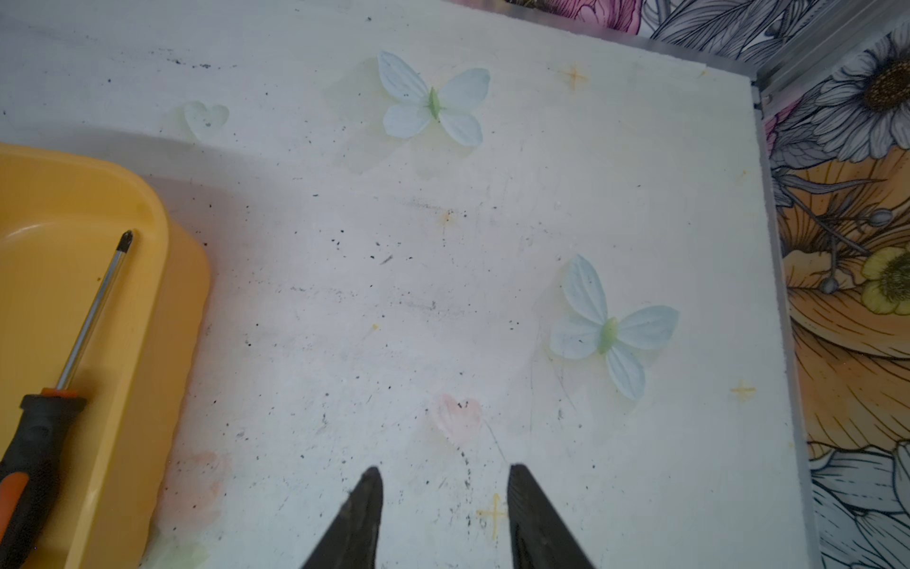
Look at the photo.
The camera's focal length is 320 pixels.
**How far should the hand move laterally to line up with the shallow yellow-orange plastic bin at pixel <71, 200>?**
Probably 9.8 in left.

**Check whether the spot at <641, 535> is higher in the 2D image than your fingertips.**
Nope.

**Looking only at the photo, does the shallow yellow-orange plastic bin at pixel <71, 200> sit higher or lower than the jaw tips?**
In the photo, the shallow yellow-orange plastic bin at pixel <71, 200> appears higher than the jaw tips.

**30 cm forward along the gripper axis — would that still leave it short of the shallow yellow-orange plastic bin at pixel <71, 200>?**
nope

